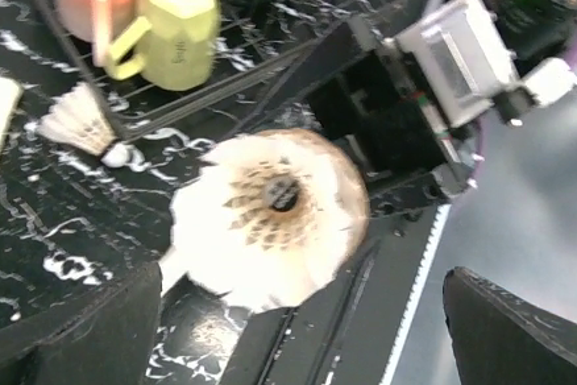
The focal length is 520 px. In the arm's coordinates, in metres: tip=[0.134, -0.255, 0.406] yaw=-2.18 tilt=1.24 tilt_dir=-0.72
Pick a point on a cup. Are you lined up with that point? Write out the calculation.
Cup: at (171, 34)
Where the gripper would land, going straight down: (259, 302)
Offset right in the image ≈ -0.044 m
Offset up in the image ≈ 0.283 m
Image right, in the arm's axes = (cos(yaw), sin(yaw)) = (cos(-2.18), sin(-2.18)) = (-0.572, -0.820)
Image up, in the arm's axes = (-sin(yaw), cos(yaw)) = (0.820, -0.572)
Move = offset right * image right + offset up * image up = -0.044 * (-0.572, -0.820) + 0.283 * (0.820, -0.572) = (0.257, -0.126) m
Goal = tip + move = (0.134, -0.255) + (0.257, -0.126) = (0.391, -0.381) m
Distance to move = sqrt(0.257^2 + (-0.126)^2) = 0.286 m
Lined up (within 0.02 m)? 0.286 >= 0.02, so no
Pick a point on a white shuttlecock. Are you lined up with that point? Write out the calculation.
White shuttlecock: at (272, 216)
Where the gripper would land, going straight down: (259, 302)
Offset right in the image ≈ 0.008 m
Offset up in the image ≈ 0.041 m
Image right, in the arm's axes = (cos(yaw), sin(yaw)) = (cos(-2.18), sin(-2.18)) = (-0.572, -0.820)
Image up, in the arm's axes = (-sin(yaw), cos(yaw)) = (0.820, -0.572)
Move = offset right * image right + offset up * image up = 0.008 * (-0.572, -0.820) + 0.041 * (0.820, -0.572) = (0.029, -0.030) m
Goal = tip + move = (0.134, -0.255) + (0.029, -0.030) = (0.163, -0.285) m
Distance to move = sqrt(0.029^2 + (-0.030)^2) = 0.042 m
Lined up (within 0.02 m)? 0.042 >= 0.02, so no
